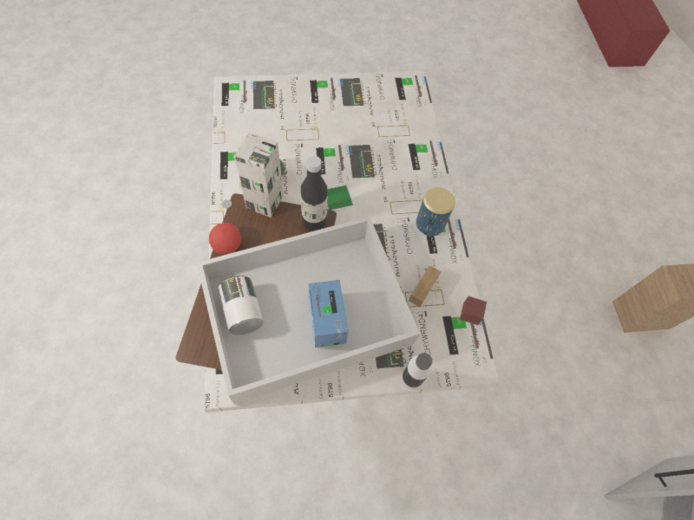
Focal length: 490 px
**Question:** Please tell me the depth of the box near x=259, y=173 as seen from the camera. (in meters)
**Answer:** roughly 1.07 meters

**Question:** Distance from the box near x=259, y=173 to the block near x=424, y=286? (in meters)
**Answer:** roughly 0.44 meters

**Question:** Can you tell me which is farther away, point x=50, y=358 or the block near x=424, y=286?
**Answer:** point x=50, y=358

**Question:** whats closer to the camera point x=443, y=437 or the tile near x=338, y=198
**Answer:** the tile near x=338, y=198

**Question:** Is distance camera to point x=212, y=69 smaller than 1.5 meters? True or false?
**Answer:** false

